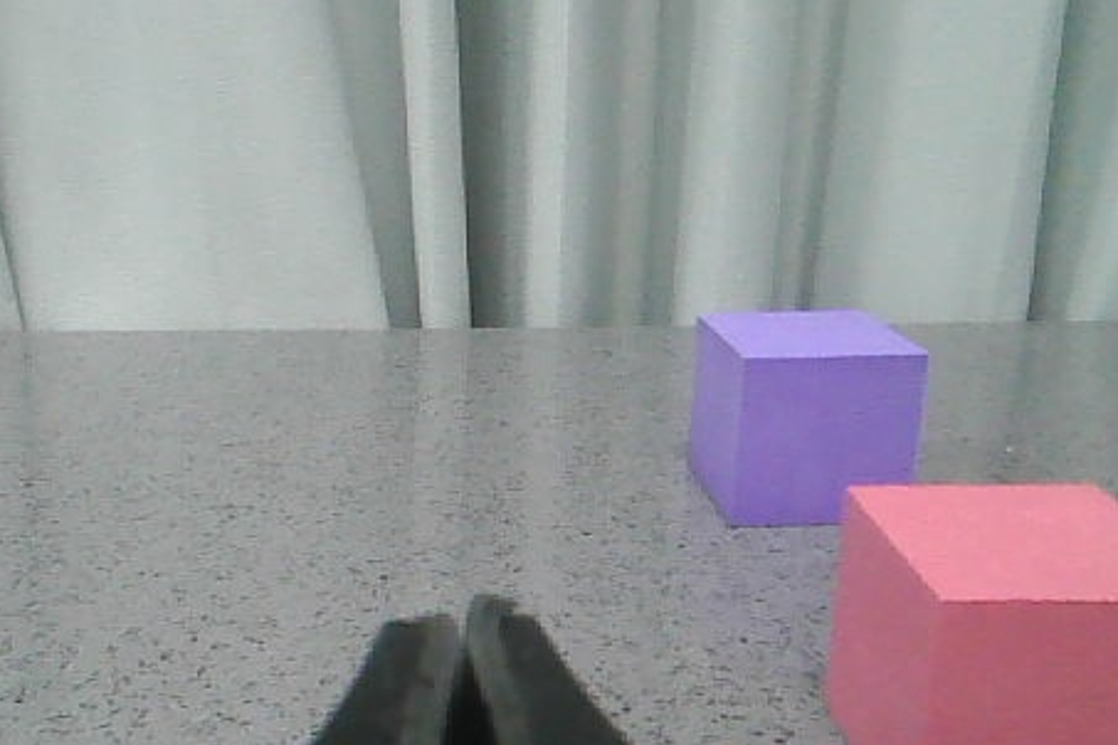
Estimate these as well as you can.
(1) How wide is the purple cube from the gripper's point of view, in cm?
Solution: Approx. 7.9 centimeters
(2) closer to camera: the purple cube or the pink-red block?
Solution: The pink-red block
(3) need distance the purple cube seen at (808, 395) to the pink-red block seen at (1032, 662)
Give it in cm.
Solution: Approx. 16.5 centimeters
